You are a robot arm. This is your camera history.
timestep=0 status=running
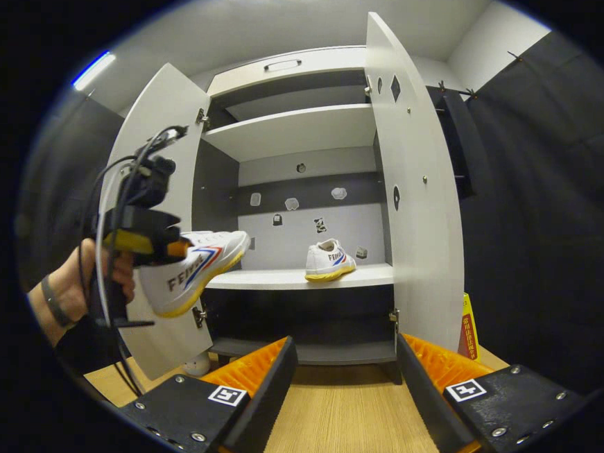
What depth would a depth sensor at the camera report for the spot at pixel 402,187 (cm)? 29.0 centimetres
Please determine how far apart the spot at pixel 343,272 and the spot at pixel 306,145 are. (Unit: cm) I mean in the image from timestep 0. 51.2 centimetres
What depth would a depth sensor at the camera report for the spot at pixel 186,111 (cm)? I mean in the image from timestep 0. 46.4 centimetres
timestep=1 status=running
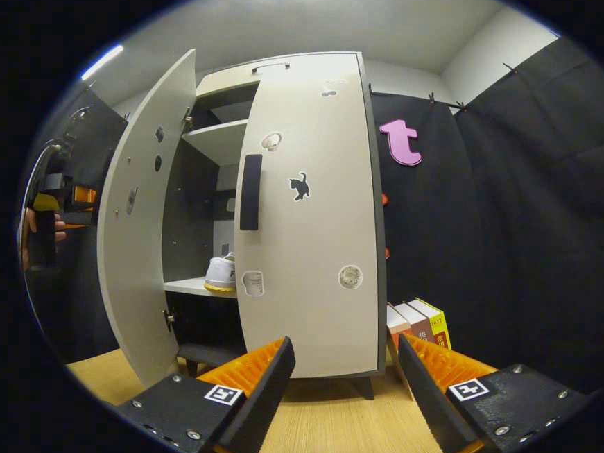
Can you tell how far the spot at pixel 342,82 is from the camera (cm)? 45.8 centimetres
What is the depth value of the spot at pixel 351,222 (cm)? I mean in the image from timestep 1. 39.8 centimetres
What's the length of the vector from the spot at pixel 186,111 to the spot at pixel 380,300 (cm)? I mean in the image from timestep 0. 88.5 centimetres
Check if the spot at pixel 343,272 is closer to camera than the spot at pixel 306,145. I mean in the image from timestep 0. Yes
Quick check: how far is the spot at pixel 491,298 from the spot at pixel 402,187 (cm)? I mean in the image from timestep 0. 90.5 centimetres
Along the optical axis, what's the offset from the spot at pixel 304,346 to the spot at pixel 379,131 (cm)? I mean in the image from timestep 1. 53.3 centimetres
